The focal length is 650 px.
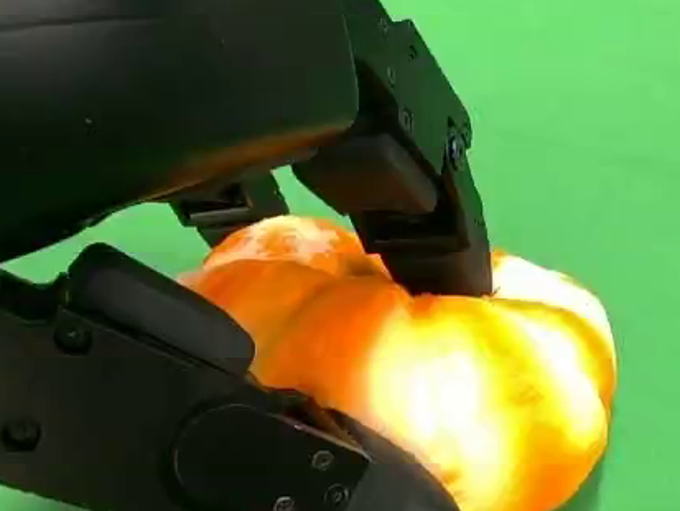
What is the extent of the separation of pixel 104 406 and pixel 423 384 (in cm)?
5.8

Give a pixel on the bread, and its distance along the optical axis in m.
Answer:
(463, 388), 0.119 m

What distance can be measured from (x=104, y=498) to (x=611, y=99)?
0.762 feet

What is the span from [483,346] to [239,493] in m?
0.06

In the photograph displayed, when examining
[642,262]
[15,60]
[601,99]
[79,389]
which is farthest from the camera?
[601,99]

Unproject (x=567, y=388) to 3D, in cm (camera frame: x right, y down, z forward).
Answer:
(4.5, 2.6, 12.5)

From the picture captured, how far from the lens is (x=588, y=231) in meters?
0.20

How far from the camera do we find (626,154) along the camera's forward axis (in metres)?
0.22

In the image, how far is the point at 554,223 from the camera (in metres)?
0.20

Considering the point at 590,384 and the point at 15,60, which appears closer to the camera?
the point at 15,60

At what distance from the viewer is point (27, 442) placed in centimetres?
8.0

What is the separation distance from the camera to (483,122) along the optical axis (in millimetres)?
243

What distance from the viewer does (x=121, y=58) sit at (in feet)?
0.21

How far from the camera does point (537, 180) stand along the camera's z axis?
21.6cm

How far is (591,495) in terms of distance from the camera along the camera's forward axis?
0.14m

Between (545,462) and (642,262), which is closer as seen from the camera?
(545,462)

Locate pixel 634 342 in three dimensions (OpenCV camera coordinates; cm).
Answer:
(7.7, 2.3, 16.5)

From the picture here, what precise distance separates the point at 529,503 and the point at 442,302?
0.141ft
